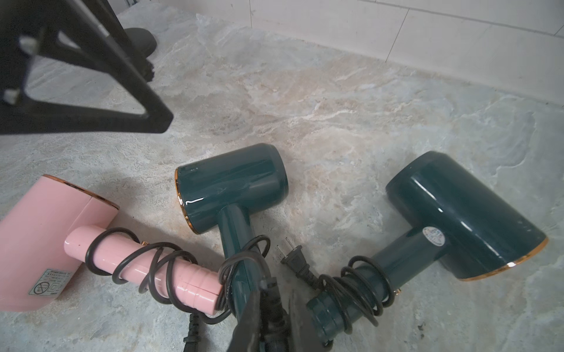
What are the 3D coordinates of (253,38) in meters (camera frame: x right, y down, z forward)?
(-0.048, -0.324, 0.463)

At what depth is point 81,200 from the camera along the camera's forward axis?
0.207 meters

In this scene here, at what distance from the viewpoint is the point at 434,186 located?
20.3 centimetres

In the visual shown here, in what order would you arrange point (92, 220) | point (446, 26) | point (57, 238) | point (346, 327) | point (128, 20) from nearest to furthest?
point (346, 327) → point (57, 238) → point (92, 220) → point (446, 26) → point (128, 20)

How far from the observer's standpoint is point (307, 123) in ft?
1.093

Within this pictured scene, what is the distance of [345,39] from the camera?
436mm

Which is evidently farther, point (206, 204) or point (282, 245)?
point (282, 245)

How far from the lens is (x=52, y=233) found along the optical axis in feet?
0.618

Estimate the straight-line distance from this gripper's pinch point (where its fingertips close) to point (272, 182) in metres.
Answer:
0.133

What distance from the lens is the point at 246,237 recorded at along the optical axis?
188mm

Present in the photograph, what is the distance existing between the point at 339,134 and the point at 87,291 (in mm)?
382

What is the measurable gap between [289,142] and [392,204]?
168 millimetres

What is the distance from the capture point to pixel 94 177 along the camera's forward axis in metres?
0.295

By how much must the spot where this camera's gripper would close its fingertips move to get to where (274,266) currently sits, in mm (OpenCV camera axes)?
(0, 36, 134)

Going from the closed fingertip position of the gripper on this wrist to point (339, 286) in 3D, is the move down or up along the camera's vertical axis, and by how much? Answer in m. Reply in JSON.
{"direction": "down", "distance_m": 0.033}

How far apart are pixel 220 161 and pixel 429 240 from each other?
228 millimetres

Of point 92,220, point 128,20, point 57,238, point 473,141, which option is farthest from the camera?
point 128,20

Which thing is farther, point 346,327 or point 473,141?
point 473,141

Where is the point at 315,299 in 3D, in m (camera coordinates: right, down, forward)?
(0.039, 0.096, 0.180)

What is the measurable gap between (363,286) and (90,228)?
27.4cm

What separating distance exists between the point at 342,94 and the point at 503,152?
0.824 ft

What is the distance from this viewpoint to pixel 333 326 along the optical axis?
16.5cm

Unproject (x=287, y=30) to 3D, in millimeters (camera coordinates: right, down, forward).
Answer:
(34, -351, 474)

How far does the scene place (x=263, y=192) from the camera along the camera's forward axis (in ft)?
0.712

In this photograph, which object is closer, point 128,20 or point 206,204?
point 206,204

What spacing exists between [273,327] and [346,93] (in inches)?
14.98

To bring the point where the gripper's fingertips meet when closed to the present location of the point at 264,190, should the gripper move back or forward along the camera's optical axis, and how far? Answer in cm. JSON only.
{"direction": "forward", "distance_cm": 12.1}
